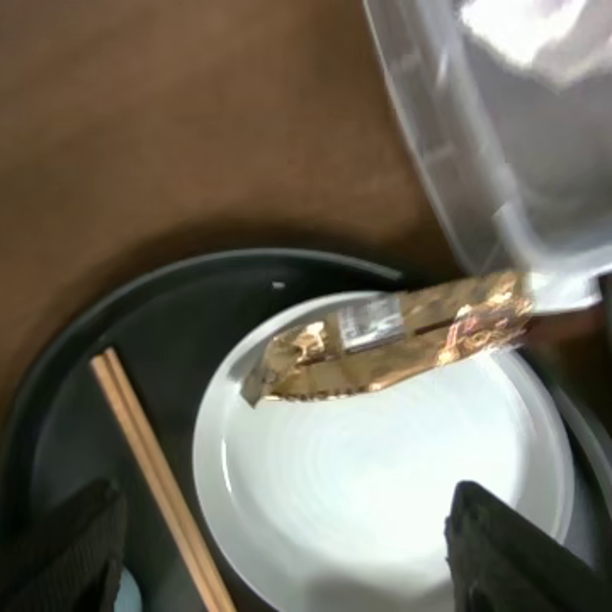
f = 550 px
Under 20 inches from my fingertips to the white plate at (327, 476)?
A) No
B) Yes
Answer: B) Yes
Which way should the end effector shift to line up with the round tray at (179, 315), left or right?
A) right
B) left
Answer: B) left
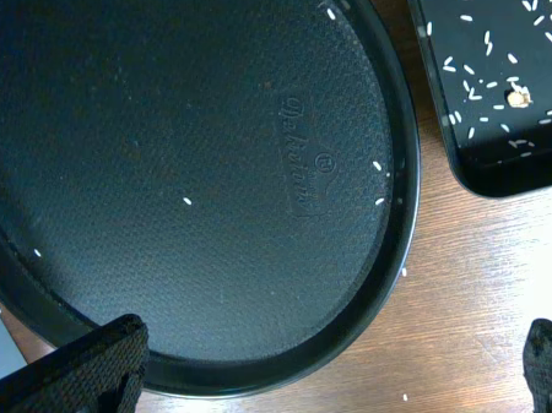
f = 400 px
Under 20 inches from my fingertips to the black rectangular tray at (499, 169)?
A) Yes
B) No
Answer: A) Yes
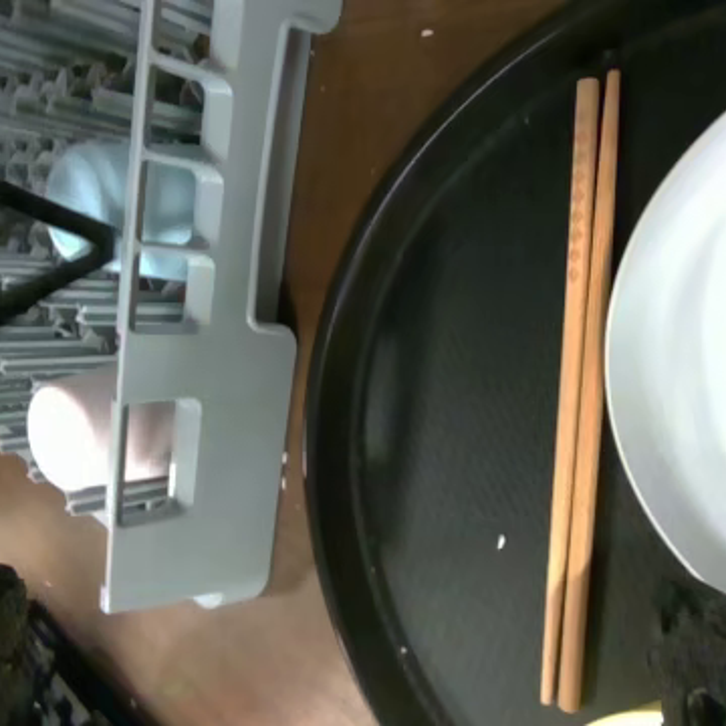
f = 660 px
Under 20 inches from my fingertips to the round black tray at (434, 359)?
A) Yes
B) No
Answer: A) Yes
